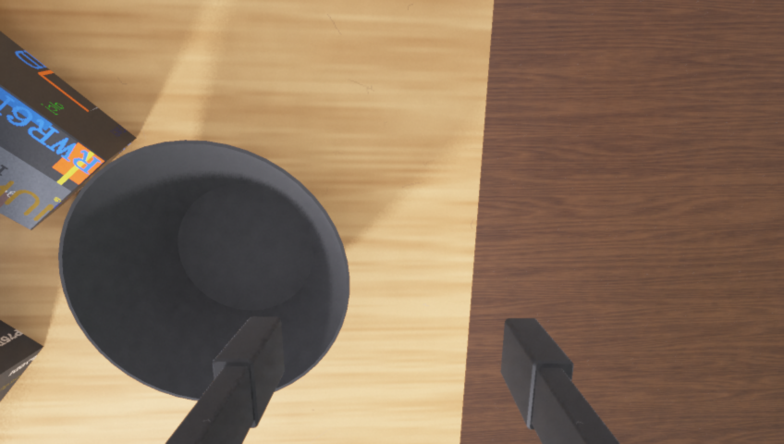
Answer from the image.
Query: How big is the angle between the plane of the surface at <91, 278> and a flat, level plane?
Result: Approx. 68°.
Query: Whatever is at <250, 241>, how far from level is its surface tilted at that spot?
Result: Approx. 0°.
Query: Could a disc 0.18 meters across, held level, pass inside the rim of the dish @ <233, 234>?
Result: No.
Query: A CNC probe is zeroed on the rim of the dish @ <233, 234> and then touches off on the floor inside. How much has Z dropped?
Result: Approx. 0.04 meters.
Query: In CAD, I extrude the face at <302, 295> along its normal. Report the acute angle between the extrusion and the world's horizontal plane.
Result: Approx. 31°.
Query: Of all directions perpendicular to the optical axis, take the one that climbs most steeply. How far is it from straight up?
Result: Approx. 76°.
